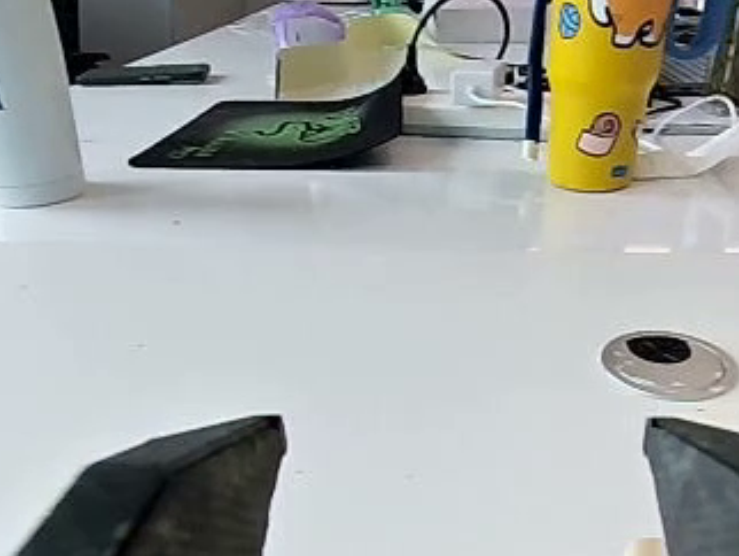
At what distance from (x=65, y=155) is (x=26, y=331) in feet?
0.736

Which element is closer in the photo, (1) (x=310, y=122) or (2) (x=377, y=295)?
(2) (x=377, y=295)

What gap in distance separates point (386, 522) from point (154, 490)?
6.37 inches

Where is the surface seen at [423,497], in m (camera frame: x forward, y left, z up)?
(0.228, -0.018, -0.075)

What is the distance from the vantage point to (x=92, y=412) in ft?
0.956

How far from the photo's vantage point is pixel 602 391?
27.9 cm

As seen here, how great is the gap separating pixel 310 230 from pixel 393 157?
0.620 feet

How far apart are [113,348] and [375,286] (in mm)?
135

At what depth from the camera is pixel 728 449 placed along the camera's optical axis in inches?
2.88

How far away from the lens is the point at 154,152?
2.191 feet

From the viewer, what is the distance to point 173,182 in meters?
0.586

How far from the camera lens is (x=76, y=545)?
0.063 m

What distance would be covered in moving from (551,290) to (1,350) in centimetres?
27.0

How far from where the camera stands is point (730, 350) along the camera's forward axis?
11.89 inches

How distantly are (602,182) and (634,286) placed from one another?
177mm

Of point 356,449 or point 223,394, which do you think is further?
point 223,394

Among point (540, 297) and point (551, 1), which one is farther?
point (551, 1)

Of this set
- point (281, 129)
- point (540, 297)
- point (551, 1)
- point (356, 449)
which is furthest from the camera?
point (281, 129)

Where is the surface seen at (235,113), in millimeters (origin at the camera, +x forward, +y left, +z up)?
(812, 141, 171)

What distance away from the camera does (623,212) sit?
1.576ft

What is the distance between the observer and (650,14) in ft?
1.584

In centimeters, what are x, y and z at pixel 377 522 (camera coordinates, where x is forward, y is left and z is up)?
(21.8, -0.2, -7.9)

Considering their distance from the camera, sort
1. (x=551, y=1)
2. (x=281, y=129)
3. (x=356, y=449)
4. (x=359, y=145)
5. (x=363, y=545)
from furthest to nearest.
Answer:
1. (x=281, y=129)
2. (x=359, y=145)
3. (x=551, y=1)
4. (x=356, y=449)
5. (x=363, y=545)
